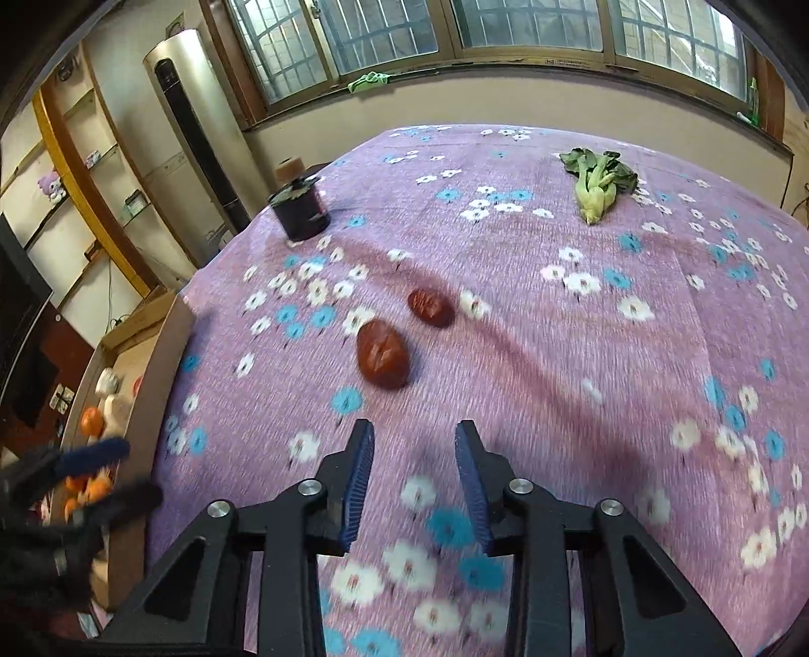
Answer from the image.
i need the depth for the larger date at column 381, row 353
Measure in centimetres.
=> 16.8 cm
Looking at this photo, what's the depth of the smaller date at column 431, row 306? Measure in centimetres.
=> 19.2 cm
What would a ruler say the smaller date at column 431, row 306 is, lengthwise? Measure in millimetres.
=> 34 mm
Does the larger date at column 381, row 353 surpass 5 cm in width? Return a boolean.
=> False
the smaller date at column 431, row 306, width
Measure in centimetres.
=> 2.3 cm
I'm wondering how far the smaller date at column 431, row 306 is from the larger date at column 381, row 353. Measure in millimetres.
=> 47 mm
